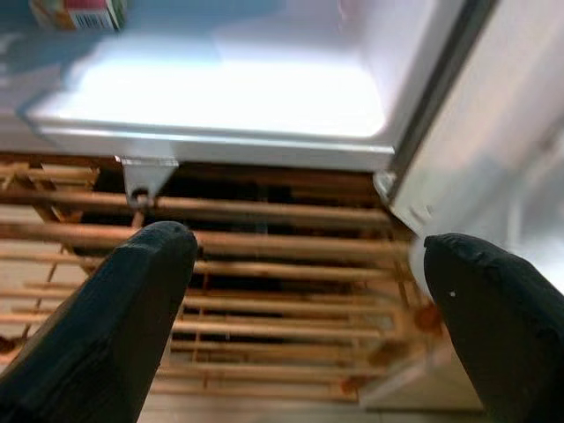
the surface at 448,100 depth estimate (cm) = 20.9
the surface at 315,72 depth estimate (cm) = 31.2
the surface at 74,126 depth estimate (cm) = 25.7
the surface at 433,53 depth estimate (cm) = 21.3
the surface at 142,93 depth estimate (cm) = 28.0
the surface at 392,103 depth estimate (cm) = 26.0
